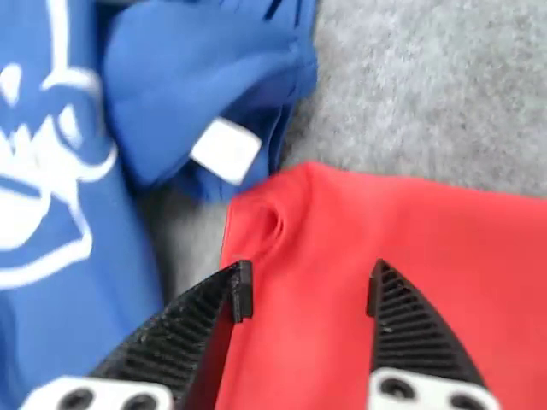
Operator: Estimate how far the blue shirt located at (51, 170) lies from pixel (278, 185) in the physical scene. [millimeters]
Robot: 73
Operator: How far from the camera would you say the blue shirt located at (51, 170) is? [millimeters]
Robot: 114
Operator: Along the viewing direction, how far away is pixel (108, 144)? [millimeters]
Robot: 109
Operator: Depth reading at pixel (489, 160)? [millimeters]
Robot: 150
